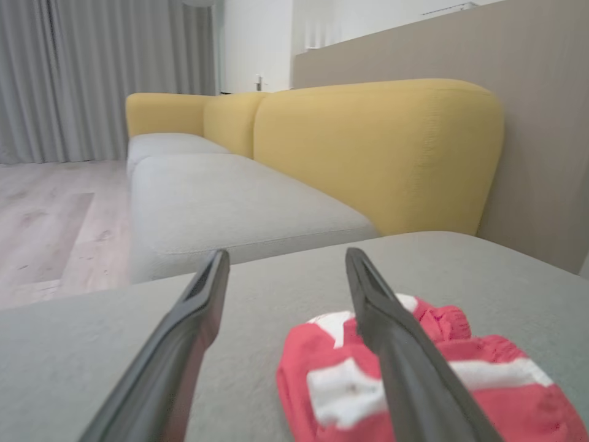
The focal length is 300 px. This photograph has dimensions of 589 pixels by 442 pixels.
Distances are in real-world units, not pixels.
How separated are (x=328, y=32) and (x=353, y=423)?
6.934 feet

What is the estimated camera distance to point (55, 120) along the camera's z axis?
2.85 meters

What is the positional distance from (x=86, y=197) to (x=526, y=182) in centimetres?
224.0

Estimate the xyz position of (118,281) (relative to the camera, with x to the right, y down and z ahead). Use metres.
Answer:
(-0.633, 0.217, 1.043)

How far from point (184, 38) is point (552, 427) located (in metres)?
3.90

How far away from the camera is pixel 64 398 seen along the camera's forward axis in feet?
0.67

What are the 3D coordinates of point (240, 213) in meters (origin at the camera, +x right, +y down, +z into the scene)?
(-0.122, -0.016, 0.681)

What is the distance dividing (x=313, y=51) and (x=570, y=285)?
1558mm

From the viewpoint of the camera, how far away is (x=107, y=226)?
4.898 ft

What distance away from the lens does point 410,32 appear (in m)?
1.06

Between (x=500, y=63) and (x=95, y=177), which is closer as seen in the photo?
(x=500, y=63)

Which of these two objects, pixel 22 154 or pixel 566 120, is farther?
pixel 22 154

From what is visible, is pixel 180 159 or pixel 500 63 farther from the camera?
pixel 180 159

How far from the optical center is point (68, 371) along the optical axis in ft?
0.75

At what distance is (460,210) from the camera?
79.9cm

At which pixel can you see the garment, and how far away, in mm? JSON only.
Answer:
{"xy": [498, 375], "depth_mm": 167}

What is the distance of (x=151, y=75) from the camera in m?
3.15

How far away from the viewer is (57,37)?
8.820 ft
